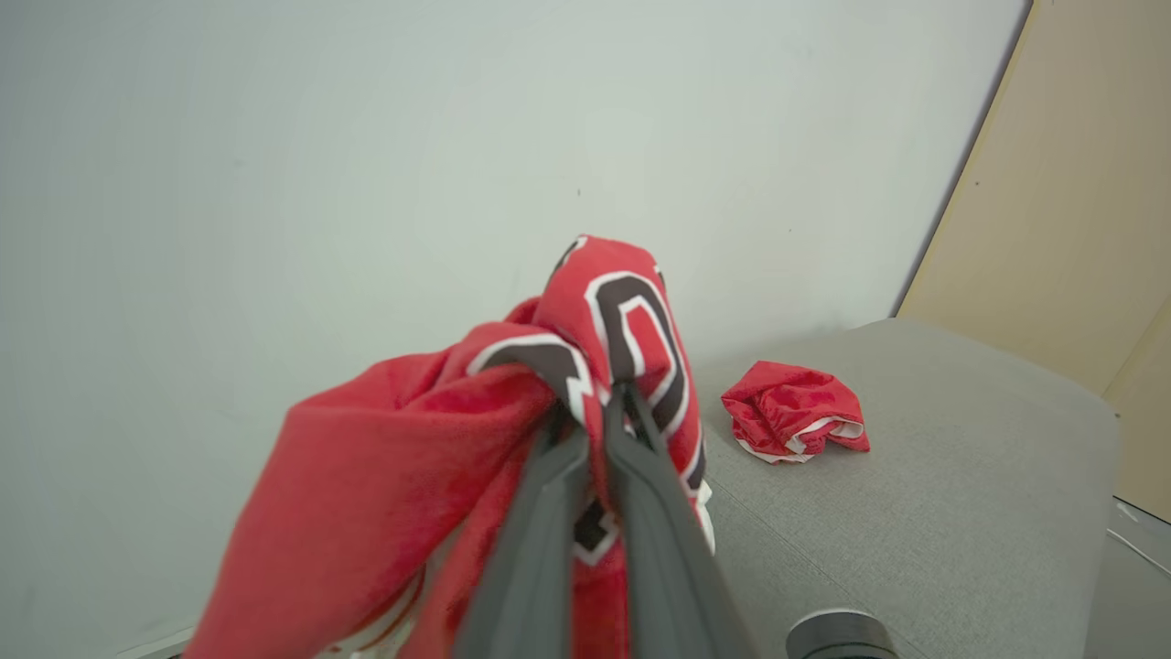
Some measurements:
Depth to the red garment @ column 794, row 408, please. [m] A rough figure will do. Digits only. 0.53
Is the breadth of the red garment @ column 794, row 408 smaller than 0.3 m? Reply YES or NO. YES
